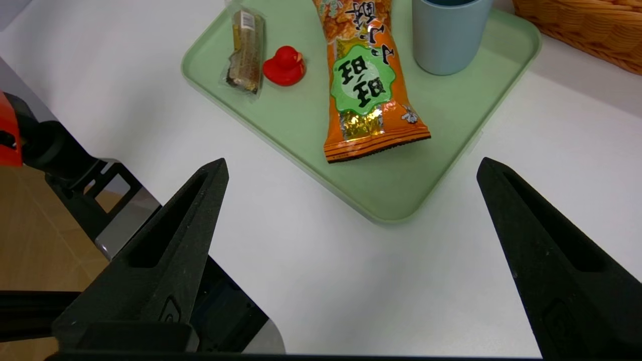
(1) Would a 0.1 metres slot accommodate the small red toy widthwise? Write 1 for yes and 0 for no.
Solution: 1
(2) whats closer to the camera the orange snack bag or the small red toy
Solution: the orange snack bag
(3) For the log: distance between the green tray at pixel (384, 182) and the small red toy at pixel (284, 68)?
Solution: approximately 0.18 metres
